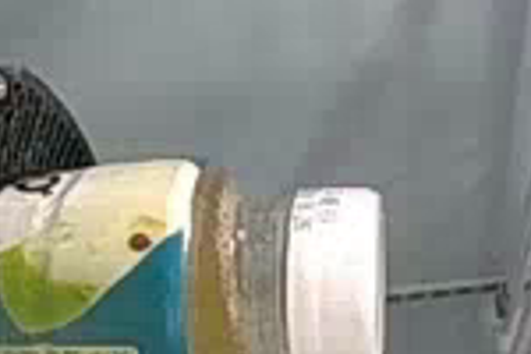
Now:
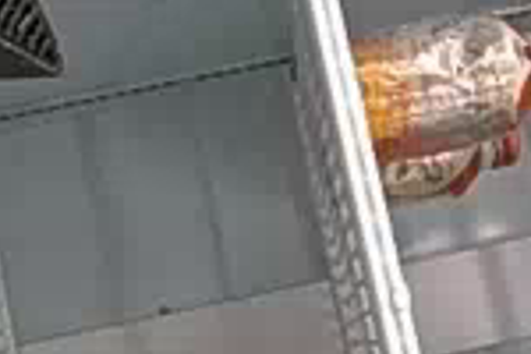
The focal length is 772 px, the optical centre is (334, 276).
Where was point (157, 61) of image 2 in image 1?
hidden
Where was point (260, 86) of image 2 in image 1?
[445, 323]
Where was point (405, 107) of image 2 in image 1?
out of view
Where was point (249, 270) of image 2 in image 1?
out of view
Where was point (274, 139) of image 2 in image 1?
out of view
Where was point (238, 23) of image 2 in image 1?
[439, 220]
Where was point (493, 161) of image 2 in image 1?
out of view
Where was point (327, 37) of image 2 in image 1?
out of view
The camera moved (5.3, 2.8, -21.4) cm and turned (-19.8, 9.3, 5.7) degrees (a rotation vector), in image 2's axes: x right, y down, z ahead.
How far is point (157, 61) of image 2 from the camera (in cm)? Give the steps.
Match in image 1: hidden, so can't triangulate
Depth by eye ≈ 60.3 cm
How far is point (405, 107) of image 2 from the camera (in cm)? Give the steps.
Match in image 1: out of view, so can't triangulate
Depth by eye ≈ 37.8 cm
